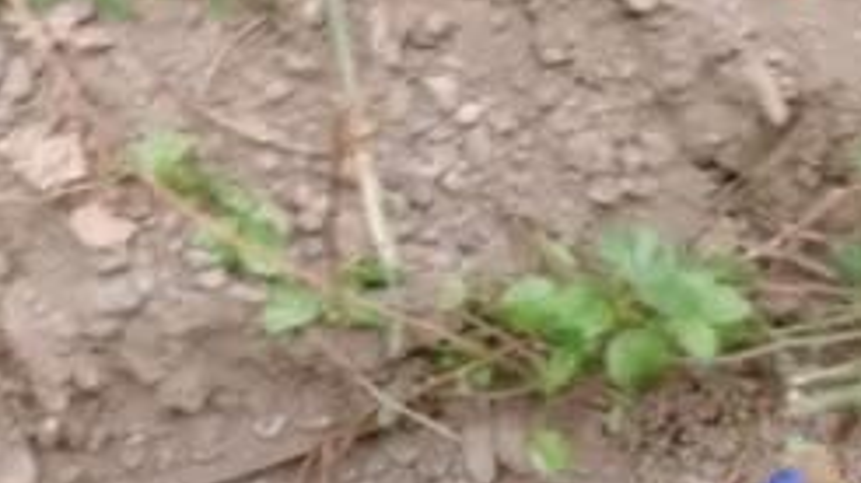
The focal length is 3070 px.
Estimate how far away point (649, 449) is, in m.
1.237
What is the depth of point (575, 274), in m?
1.155
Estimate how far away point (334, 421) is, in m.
1.177
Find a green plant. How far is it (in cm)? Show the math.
Pixel: (628, 313)
Opposite edges: (498, 320), (750, 302)
Size in the image = sqrt((750 - 498)^2 + (320 - 302)^2) = 253 px
Actual size ≈ 9.3 cm
Distance from the camera = focal length * actual size / size in the image = 3070 * 9.3 / 253 = 112.8 cm
